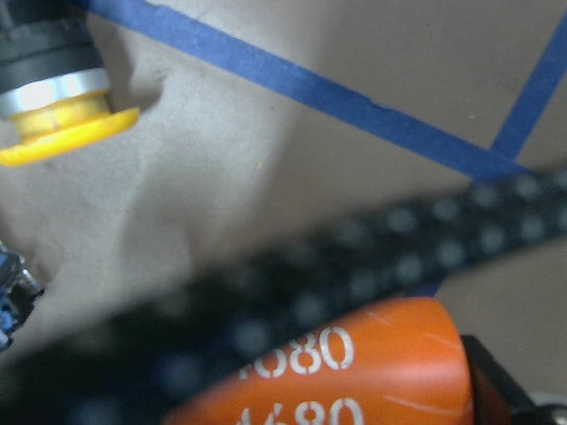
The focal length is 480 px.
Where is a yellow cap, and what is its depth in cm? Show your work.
Pixel: (69, 125)
Edge pixels: (56, 102), (71, 150)
Size in pixels = √((71 - 56)² + (150 - 102)²) = 50 px
Real size ≈ 1.2 cm
Distance from the camera = focal length × real size / size in pixels = 480 × 1.2 / 50 = 11.5 cm
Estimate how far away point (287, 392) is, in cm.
10.6
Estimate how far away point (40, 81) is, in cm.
11.4
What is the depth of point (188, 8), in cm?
14.0
